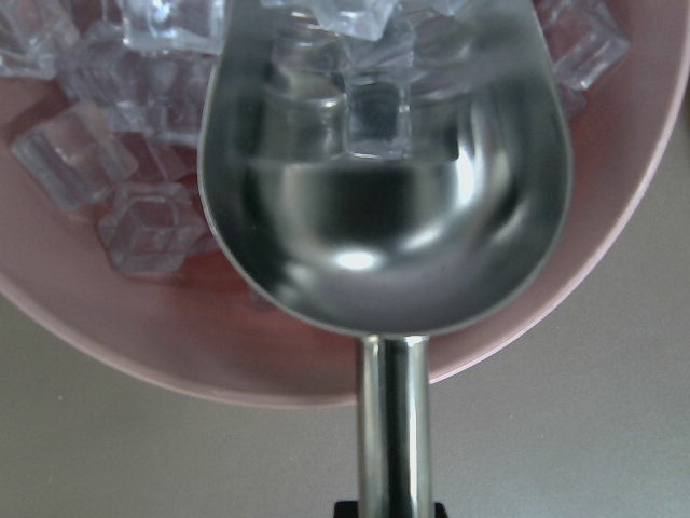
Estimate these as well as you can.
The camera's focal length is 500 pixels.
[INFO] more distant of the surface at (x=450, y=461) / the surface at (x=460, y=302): The surface at (x=450, y=461).
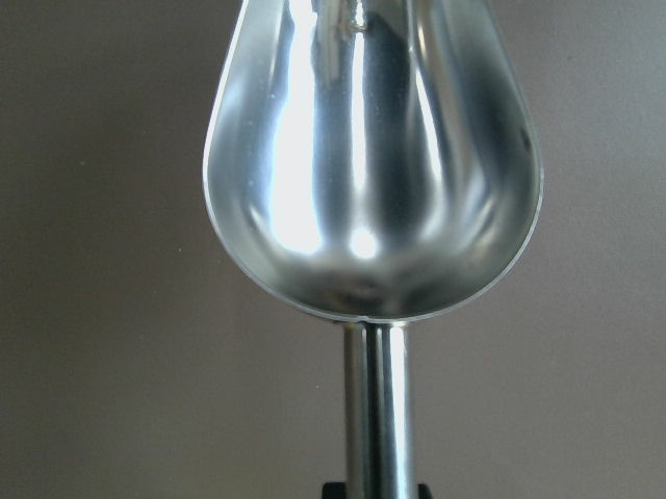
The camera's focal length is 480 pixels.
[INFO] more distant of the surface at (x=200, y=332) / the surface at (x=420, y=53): The surface at (x=200, y=332).
